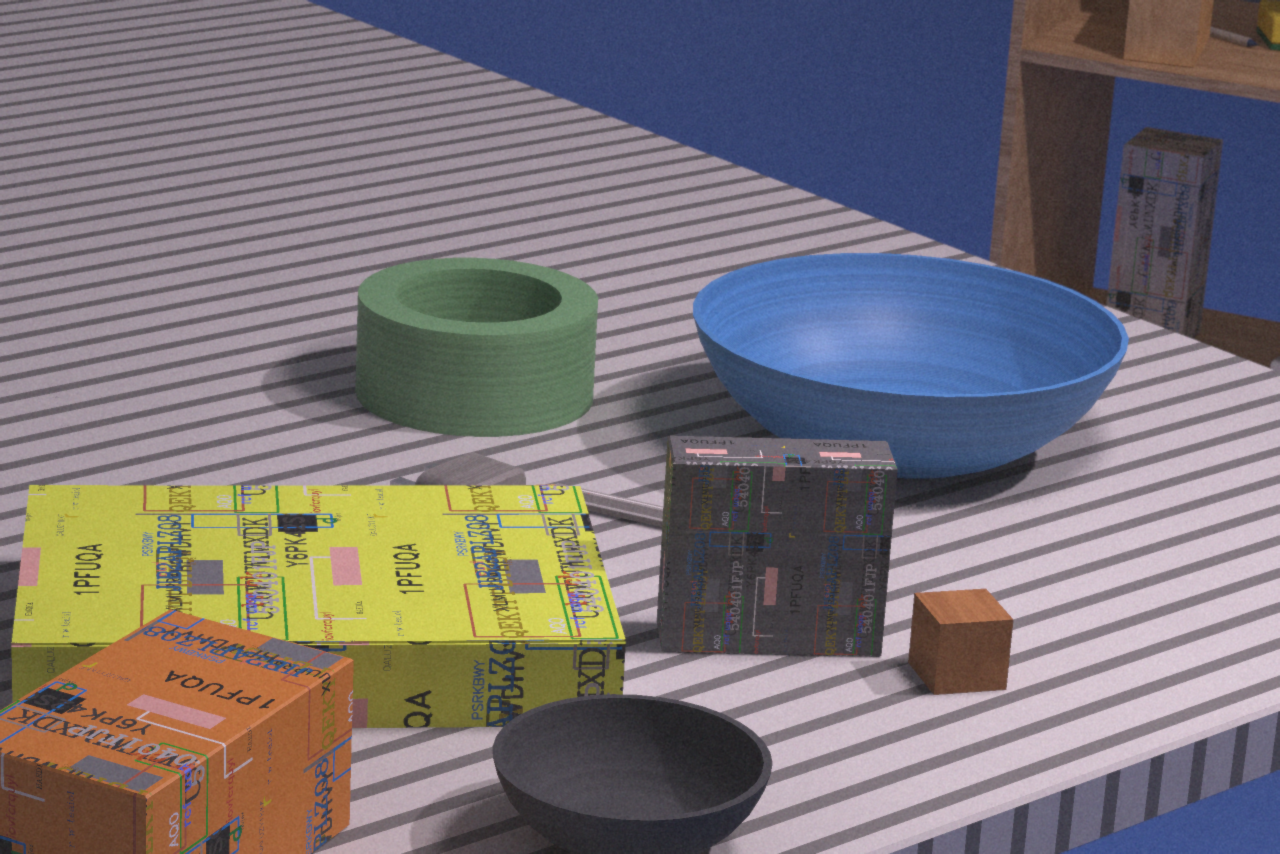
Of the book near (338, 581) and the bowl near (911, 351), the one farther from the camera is the bowl.
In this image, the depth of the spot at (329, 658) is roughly 111 centimetres.
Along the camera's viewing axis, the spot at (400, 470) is 144 centimetres out.
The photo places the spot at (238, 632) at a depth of 113 centimetres.
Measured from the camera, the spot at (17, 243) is 171 centimetres away.
